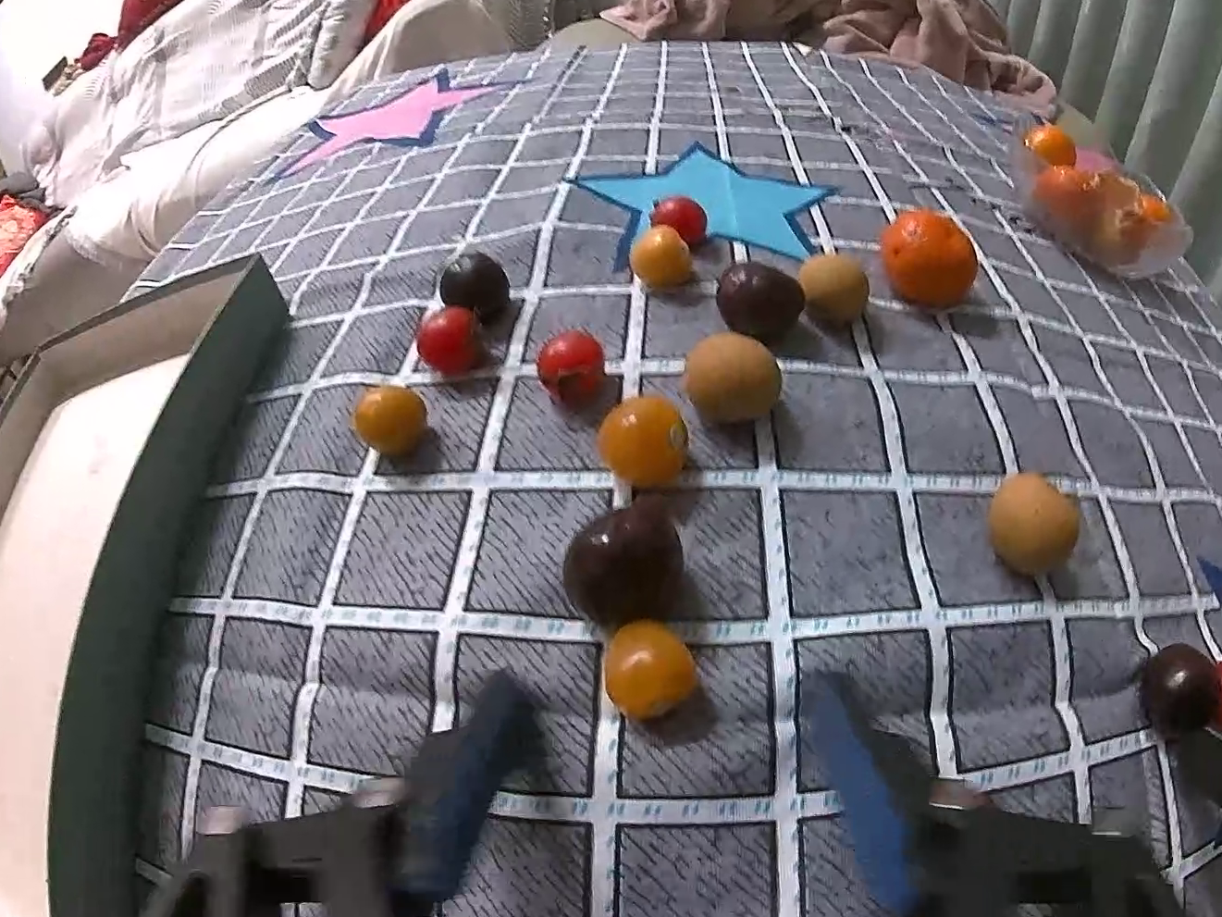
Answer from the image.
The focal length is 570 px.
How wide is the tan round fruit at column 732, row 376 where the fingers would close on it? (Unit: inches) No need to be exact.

1 in.

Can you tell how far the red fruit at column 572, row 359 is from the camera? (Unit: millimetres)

156 mm.

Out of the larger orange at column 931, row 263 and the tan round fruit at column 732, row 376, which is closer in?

The tan round fruit.

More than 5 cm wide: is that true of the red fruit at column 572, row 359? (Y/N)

N.

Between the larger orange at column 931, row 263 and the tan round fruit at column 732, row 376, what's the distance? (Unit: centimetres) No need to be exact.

10 cm.

